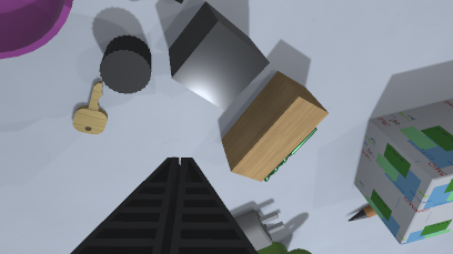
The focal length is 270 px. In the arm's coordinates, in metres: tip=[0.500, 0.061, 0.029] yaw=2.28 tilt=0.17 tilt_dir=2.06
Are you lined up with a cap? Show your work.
Cap: pixel (126, 64)
Spot straight below the gripper: (170, 78)
Offset right in the image ~ -0.022 m
Offset up in the image ~ 0.023 m
Image right, in the arm's axes = (cos(yaw), sin(yaw)) = (cos(2.28), sin(2.28)) = (-0.651, 0.759)
Image up, in the arm's axes = (-sin(yaw), cos(yaw)) = (-0.759, -0.651)
Move = offset right * image right + offset up * image up = -0.022 * (-0.651, 0.759) + 0.023 * (-0.759, -0.651) = (-0.003, -0.032) m
Target = tip + move = (0.500, 0.061) + (-0.003, -0.032) = (0.497, 0.029) m
Distance to move = sqrt((-0.003)**2 + (-0.032)**2) = 0.032 m
Lined up (within 0.02 m)? 0.032 >= 0.02, so no
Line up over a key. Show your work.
Key: pixel (91, 113)
Spot straight below the gripper: (170, 78)
Offset right in the image ~ -0.052 m
Offset up in the image ~ -0.019 m
Image right, in the arm's axes = (cos(yaw), sin(yaw)) = (cos(2.28), sin(2.28)) = (-0.651, 0.759)
Image up, in the arm's axes = (-sin(yaw), cos(yaw)) = (-0.759, -0.651)
Move = offset right * image right + offset up * image up = -0.052 * (-0.651, 0.759) + (-0.019) * (-0.759, -0.651) = (0.048, -0.027) m
Target = tip + move = (0.500, 0.061) + (0.048, -0.027) = (0.548, 0.034) m
Distance to move = sqrt(0.048**2 + (-0.027)**2) = 0.055 m
Already lined up (within 0.02 m)? 0.055 >= 0.02, so no
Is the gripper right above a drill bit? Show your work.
Drill bit: pixel (291, 154)
Spot straight below the gripper: (170, 78)
Offset right in the image ~ 0.095 m
Offset up in the image ~ -0.077 m
Image right, in the arm's axes = (cos(yaw), sin(yaw)) = (cos(2.28), sin(2.28)) = (-0.651, 0.759)
Image up, in the arm's axes = (-sin(yaw), cos(yaw)) = (-0.759, -0.651)
Move = offset right * image right + offset up * image up = 0.095 * (-0.651, 0.759) + (-0.077) * (-0.759, -0.651) = (-0.003, 0.122) m
Target = tip + move = (0.500, 0.061) + (-0.003, 0.122) = (0.497, 0.183) m
Distance to move = sqrt((-0.003)**2 + 0.122**2) = 0.122 m
Lined up (within 0.02 m)? 0.122 >= 0.02, so no
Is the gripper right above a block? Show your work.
Block: pixel (214, 58)
Spot straight below the gripper: (170, 78)
Offset right in the image ~ 0.021 m
Offset up in the image ~ 0.031 m
Image right, in the arm's axes = (cos(yaw), sin(yaw)) = (cos(2.28), sin(2.28)) = (-0.651, 0.759)
Image up, in the arm's axes = (-sin(yaw), cos(yaw)) = (-0.759, -0.651)
Move = offset right * image right + offset up * image up = 0.021 * (-0.651, 0.759) + 0.031 * (-0.759, -0.651) = (-0.037, -0.004) m
Target = tip + move = (0.500, 0.061) + (-0.037, -0.004) = (0.463, 0.057) m
Distance to move = sqrt((-0.037)**2 + (-0.004)**2) = 0.037 m
Lined up (within 0.02 m)? 0.037 >= 0.02, so no
